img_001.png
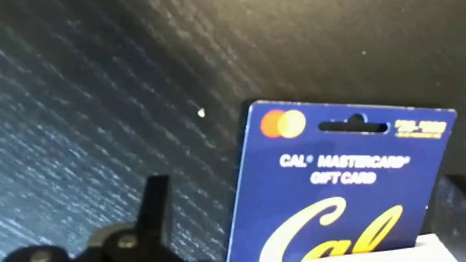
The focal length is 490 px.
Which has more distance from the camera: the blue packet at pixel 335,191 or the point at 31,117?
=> the blue packet at pixel 335,191
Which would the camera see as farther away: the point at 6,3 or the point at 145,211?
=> the point at 6,3
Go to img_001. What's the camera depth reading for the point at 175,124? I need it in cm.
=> 19 cm
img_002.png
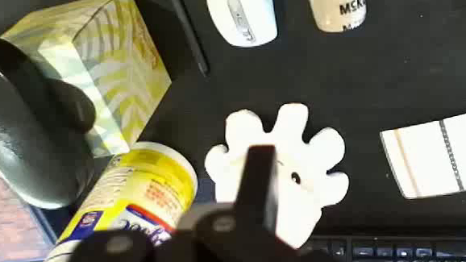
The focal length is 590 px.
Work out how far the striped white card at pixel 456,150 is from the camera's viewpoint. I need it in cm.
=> 62 cm
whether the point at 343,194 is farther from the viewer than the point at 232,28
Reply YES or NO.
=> YES
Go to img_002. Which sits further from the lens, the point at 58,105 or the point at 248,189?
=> the point at 58,105
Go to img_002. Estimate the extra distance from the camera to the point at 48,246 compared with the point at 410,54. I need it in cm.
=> 17 cm
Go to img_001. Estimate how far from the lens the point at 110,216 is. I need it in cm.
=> 20 cm
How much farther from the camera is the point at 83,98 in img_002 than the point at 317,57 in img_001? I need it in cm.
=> 33 cm
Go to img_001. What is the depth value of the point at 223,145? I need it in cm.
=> 20 cm
